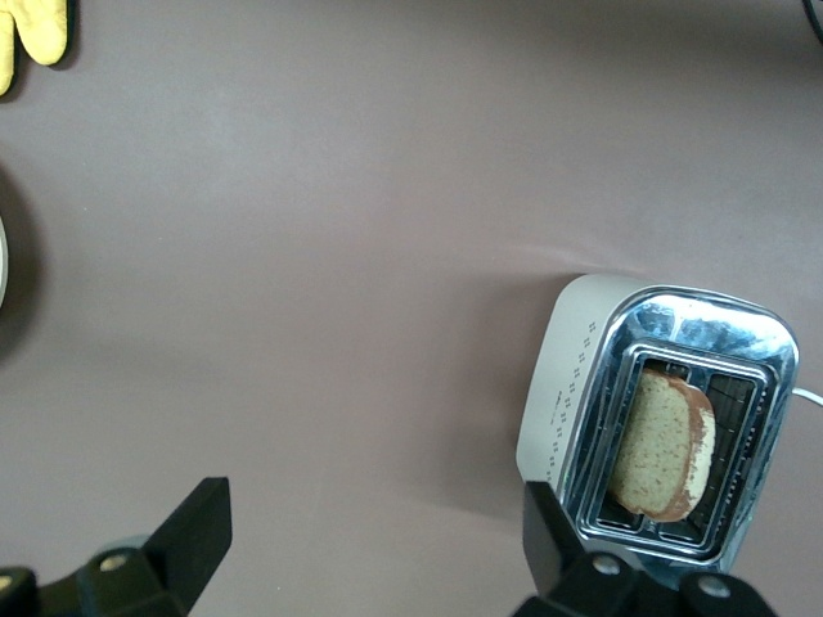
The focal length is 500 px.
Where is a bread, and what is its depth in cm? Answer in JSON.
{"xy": [659, 481], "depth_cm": 35.5}
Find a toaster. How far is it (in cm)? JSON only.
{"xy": [615, 327], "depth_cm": 37.2}
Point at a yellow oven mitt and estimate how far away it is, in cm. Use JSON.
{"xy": [35, 35], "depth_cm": 49.5}
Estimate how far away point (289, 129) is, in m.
0.525
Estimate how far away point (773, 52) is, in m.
0.506
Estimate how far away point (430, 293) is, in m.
0.546
